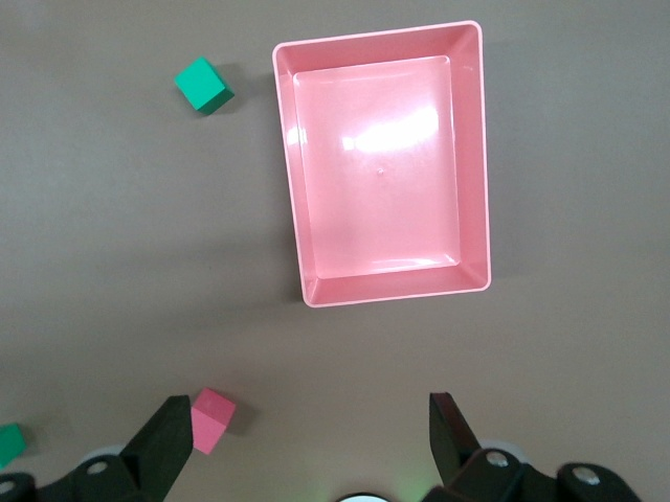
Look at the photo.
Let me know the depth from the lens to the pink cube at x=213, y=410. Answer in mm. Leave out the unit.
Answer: 625
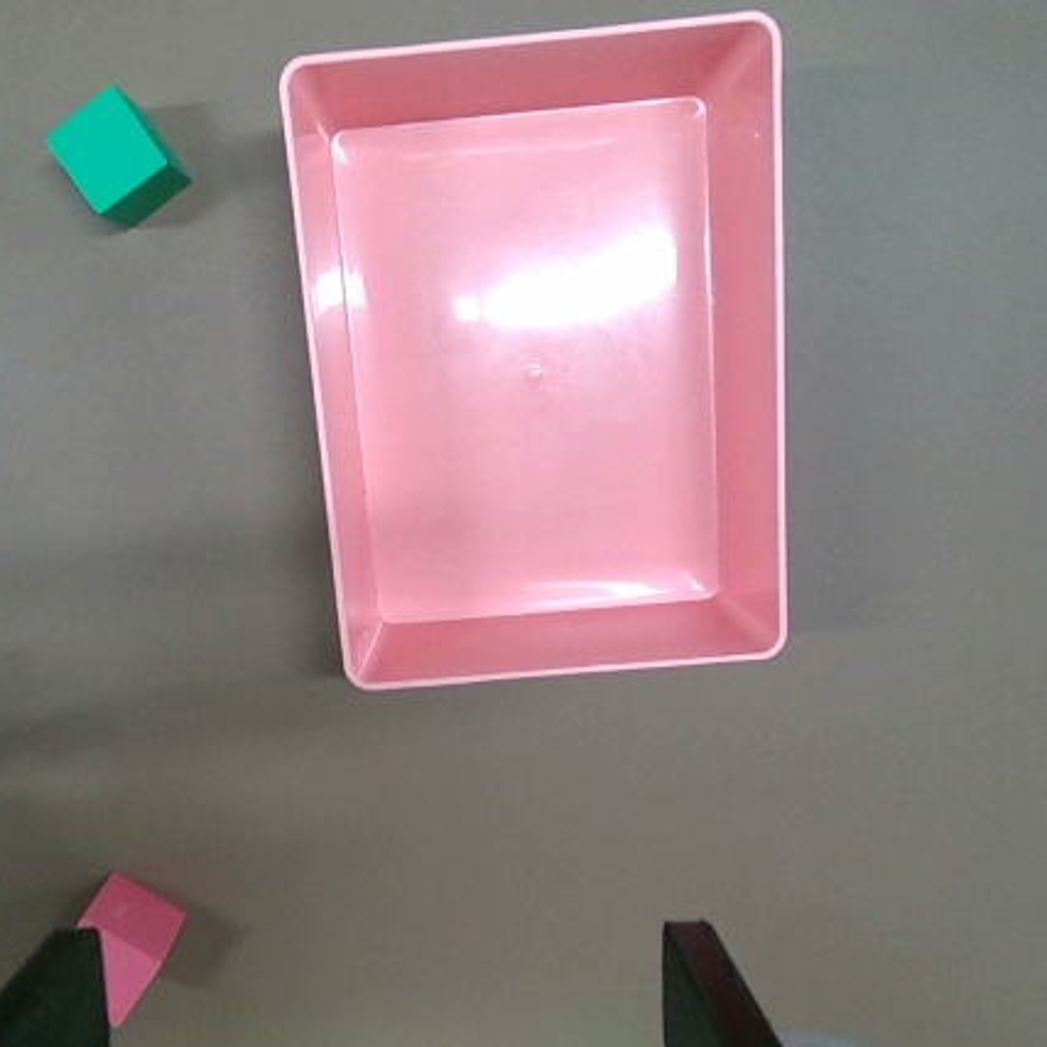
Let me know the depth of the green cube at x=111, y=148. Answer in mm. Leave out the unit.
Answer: 505
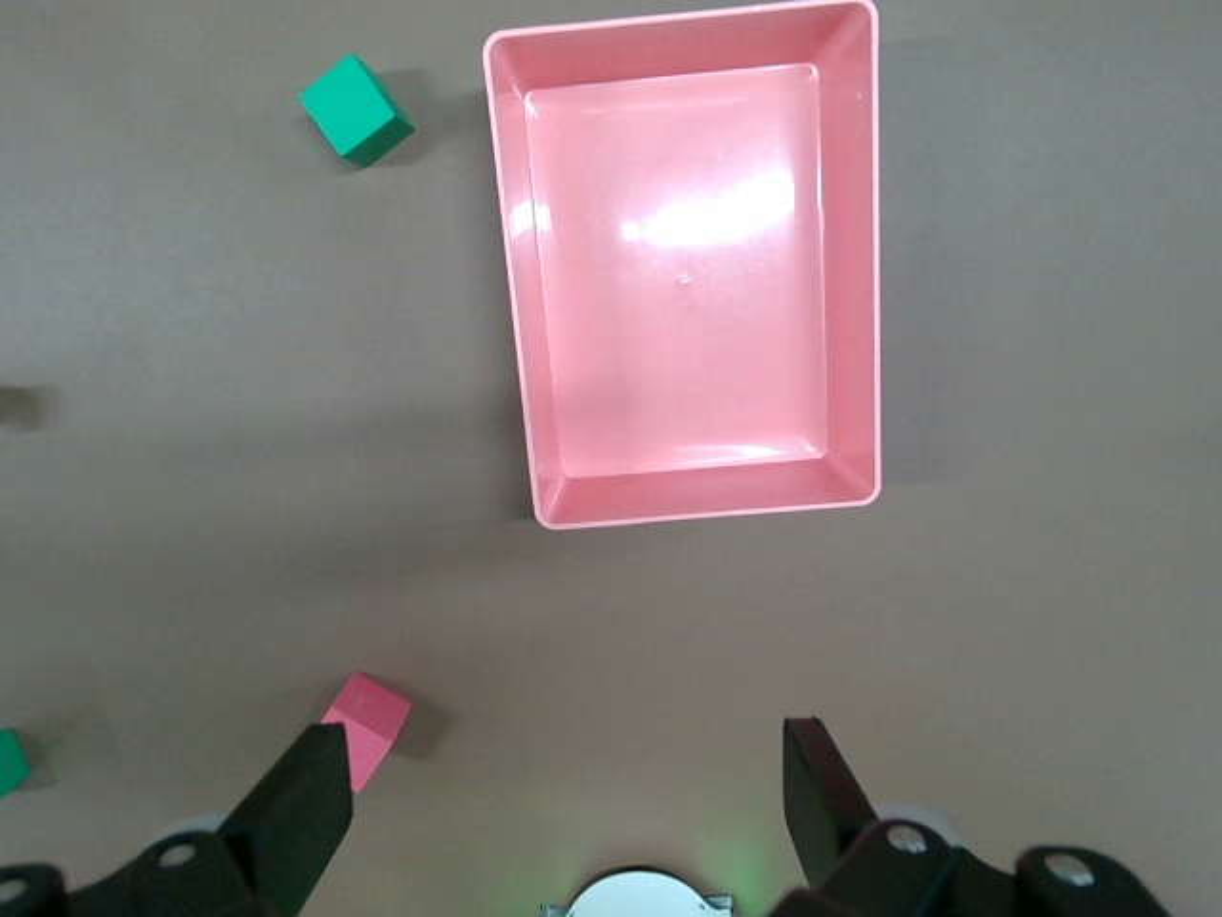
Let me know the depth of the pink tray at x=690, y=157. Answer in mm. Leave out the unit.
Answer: 546
